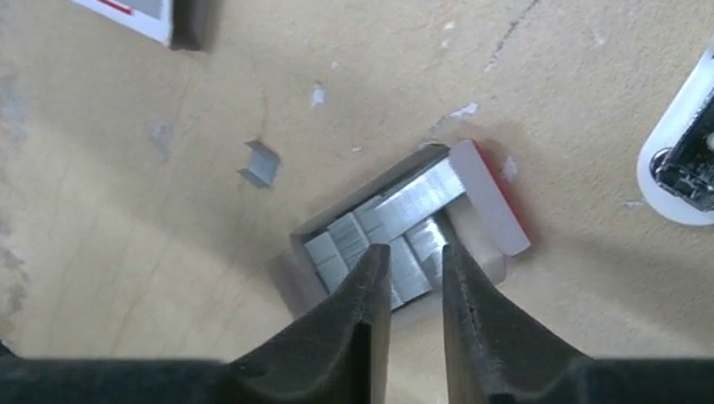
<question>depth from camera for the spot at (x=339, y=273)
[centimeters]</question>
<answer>~20.9 centimeters</answer>
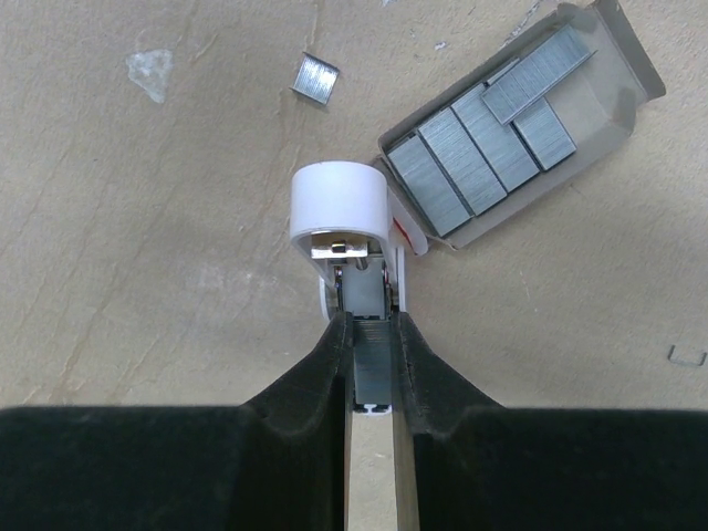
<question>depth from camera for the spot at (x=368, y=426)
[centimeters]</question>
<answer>~19.0 centimeters</answer>
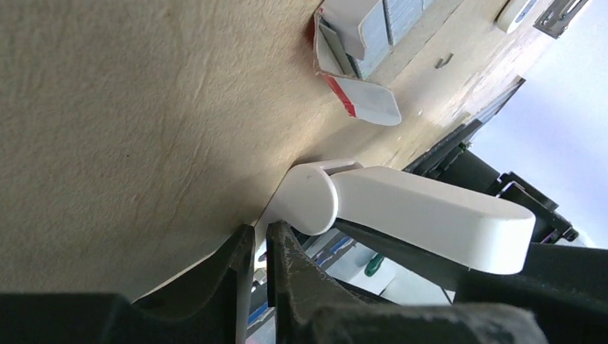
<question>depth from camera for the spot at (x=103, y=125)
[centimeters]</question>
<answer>~6.1 centimeters</answer>
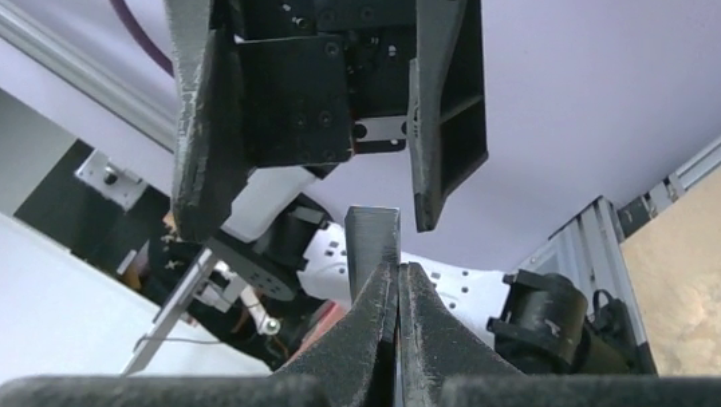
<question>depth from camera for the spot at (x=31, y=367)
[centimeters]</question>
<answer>~285.2 centimeters</answer>
